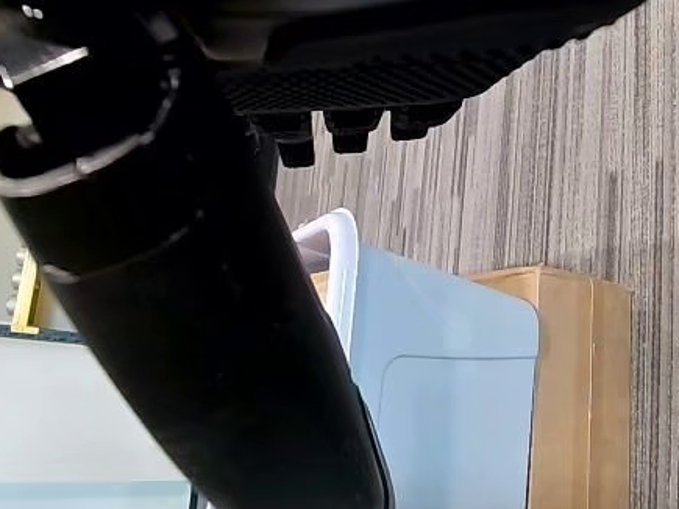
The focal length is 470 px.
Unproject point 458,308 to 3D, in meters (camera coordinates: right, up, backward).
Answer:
(0.128, -0.059, -0.527)

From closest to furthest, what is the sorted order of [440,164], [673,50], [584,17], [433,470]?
[584,17], [433,470], [673,50], [440,164]

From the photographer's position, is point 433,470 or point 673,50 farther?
point 673,50

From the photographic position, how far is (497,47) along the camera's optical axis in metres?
0.059

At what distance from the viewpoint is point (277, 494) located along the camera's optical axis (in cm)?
7.7

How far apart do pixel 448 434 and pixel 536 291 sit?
217 mm

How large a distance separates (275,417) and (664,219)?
2.425ft

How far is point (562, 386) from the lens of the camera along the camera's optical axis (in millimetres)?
586

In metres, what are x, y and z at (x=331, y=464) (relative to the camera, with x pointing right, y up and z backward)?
(-0.001, -0.035, -0.077)

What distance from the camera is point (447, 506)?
0.487 metres

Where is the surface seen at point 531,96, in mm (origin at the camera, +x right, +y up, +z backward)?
(343, 286, -896)

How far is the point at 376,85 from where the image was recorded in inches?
2.66

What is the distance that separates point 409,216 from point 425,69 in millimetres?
1109

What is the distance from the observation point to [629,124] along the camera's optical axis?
72.8 centimetres

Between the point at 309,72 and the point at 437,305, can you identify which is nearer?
the point at 309,72

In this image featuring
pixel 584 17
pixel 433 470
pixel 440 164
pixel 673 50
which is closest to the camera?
pixel 584 17

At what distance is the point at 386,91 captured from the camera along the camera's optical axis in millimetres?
69

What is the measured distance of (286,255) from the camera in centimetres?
6.4

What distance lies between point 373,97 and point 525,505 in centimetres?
60.0

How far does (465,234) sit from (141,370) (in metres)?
0.962

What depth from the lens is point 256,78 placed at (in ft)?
0.205
